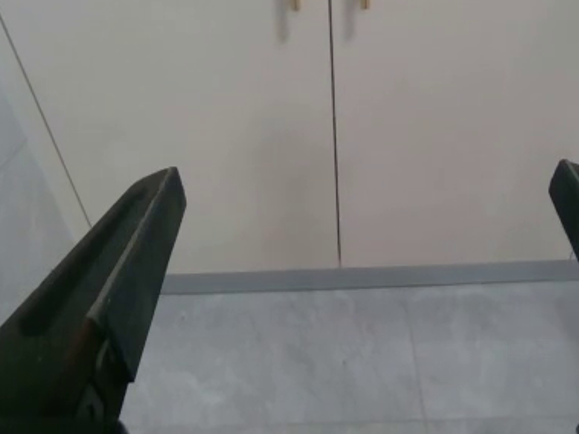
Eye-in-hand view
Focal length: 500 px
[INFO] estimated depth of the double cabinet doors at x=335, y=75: 66 cm
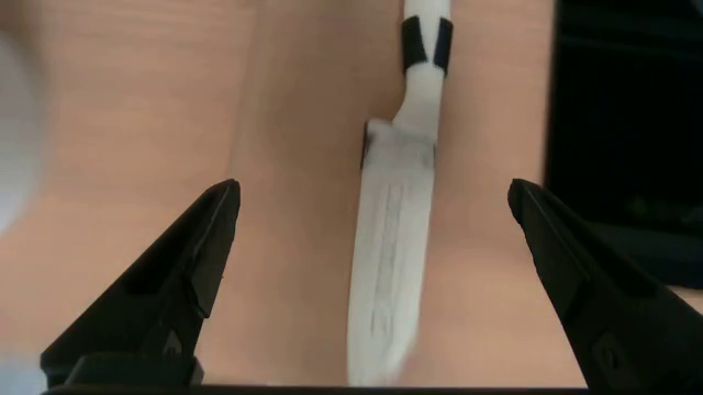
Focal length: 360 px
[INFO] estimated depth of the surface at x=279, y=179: 22 cm
